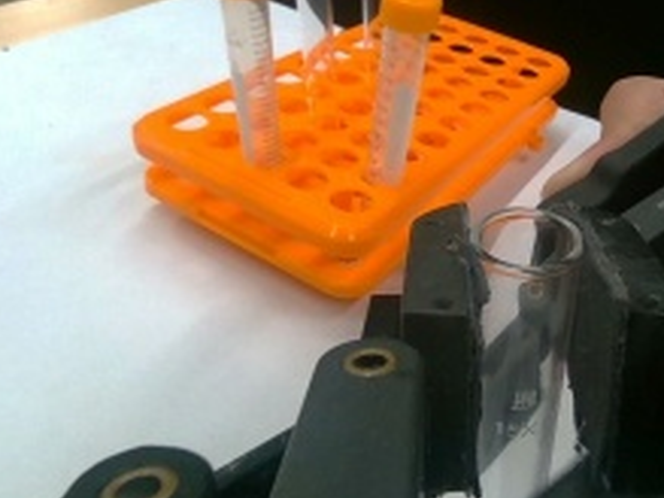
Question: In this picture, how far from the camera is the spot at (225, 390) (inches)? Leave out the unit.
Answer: 10.0

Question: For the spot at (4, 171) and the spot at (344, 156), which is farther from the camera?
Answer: spot at (4, 171)

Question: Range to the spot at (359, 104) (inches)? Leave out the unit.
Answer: 13.1

